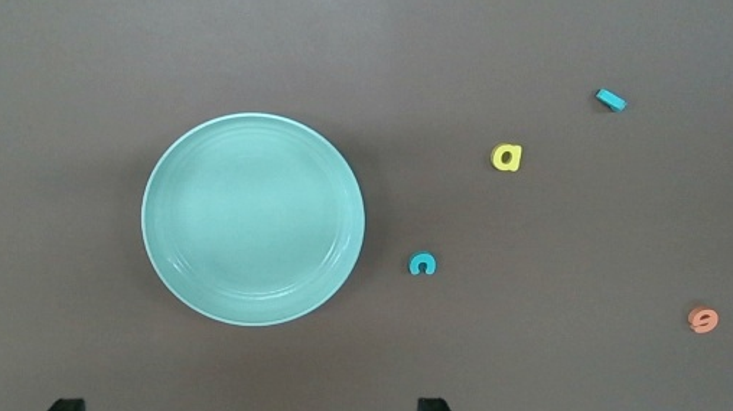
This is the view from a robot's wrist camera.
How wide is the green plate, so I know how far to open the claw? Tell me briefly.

Width-wise, the green plate comes in at 0.20 meters.

